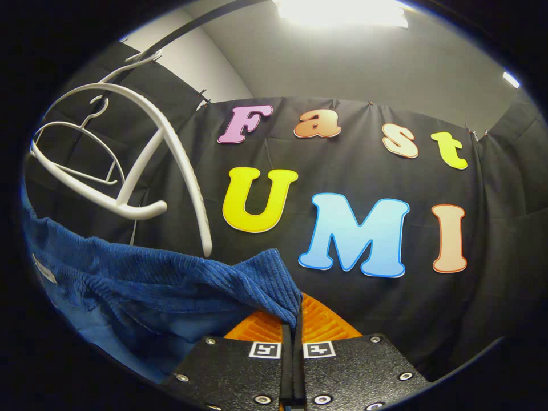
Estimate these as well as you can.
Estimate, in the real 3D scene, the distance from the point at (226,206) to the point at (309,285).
Approx. 490 millimetres.
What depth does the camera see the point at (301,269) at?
Approx. 587 millimetres.
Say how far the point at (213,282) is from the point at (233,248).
Approx. 614 millimetres.
